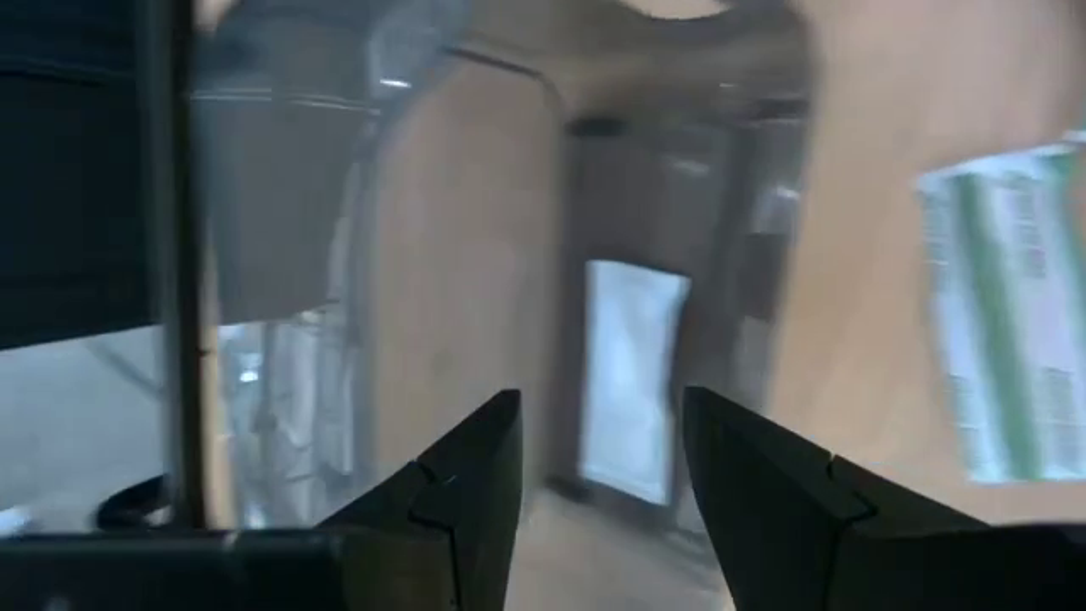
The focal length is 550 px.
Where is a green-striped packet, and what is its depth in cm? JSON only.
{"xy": [1010, 306], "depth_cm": 14.1}
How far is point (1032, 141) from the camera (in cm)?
13.3
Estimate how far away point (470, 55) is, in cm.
21.1
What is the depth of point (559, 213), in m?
0.206
